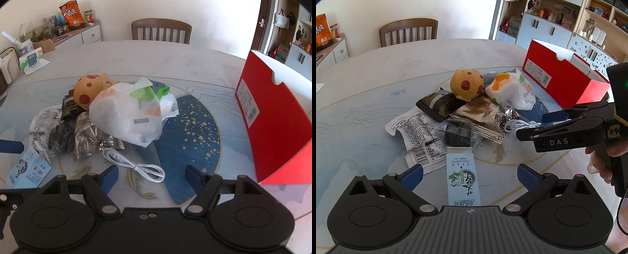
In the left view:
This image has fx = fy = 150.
### Check whether the white plastic bag @ x=127, y=115 measures more than 10 centimetres from side to side.
[A] Yes
[B] No
[B]

### Tell me the distance from the viewpoint to the white plastic bag @ x=127, y=115.
[A] 27.7 centimetres
[B] 14.1 centimetres
[C] 54.6 centimetres
[D] 107.4 centimetres
[B]

